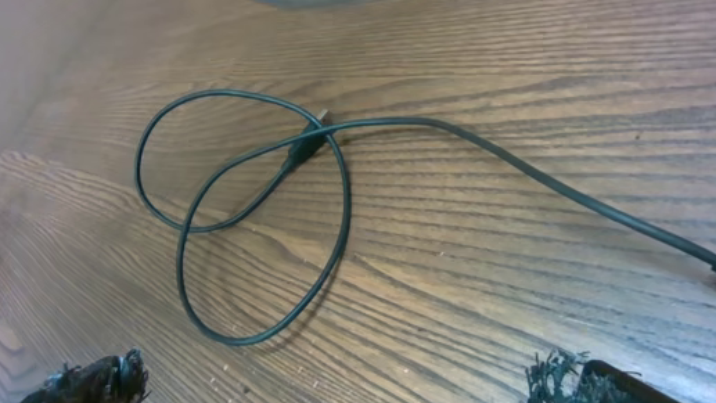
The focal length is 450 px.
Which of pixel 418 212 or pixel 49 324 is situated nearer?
pixel 418 212

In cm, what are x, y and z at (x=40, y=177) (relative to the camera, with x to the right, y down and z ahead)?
(-40.3, -3.0, 57.0)

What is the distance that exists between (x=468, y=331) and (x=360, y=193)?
10.5 cm

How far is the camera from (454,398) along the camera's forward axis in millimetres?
178

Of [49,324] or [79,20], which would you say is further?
[79,20]

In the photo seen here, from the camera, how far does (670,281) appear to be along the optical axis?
15.9cm

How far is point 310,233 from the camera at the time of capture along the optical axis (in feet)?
0.874

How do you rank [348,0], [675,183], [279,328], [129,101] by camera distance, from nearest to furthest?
[675,183]
[279,328]
[348,0]
[129,101]

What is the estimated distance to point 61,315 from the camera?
376 mm

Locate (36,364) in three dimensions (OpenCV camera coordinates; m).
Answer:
(-0.260, 0.133, 0.358)

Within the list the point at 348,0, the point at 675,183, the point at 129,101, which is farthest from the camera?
the point at 129,101

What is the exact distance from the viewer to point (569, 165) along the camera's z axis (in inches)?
7.95

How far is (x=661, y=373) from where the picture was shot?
0.482 ft

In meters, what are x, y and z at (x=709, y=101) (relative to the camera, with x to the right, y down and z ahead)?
(0.145, -0.041, 0.183)

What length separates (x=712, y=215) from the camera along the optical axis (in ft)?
0.532

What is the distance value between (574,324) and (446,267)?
0.196 feet

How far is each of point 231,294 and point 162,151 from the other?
208mm

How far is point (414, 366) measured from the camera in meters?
0.193

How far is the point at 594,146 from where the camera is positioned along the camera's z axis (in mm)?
200

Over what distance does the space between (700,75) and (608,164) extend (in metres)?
0.054

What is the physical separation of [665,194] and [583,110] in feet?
0.187

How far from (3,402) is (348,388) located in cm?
33.2

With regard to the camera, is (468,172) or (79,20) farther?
(79,20)
